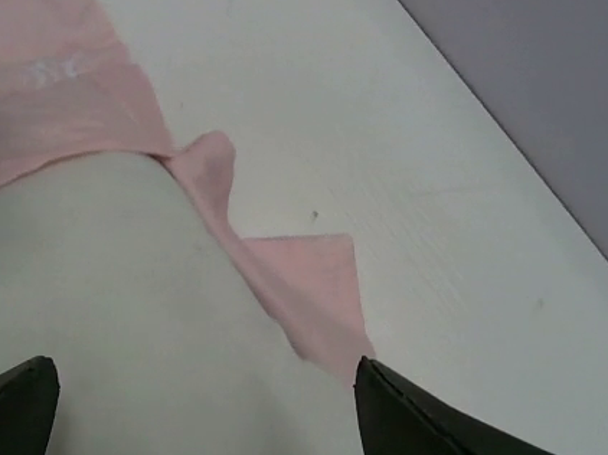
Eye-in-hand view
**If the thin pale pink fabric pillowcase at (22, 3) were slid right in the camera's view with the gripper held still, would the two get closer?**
yes

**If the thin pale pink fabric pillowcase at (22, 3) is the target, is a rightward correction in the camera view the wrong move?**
yes

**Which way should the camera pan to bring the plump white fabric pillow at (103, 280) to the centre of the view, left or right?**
left

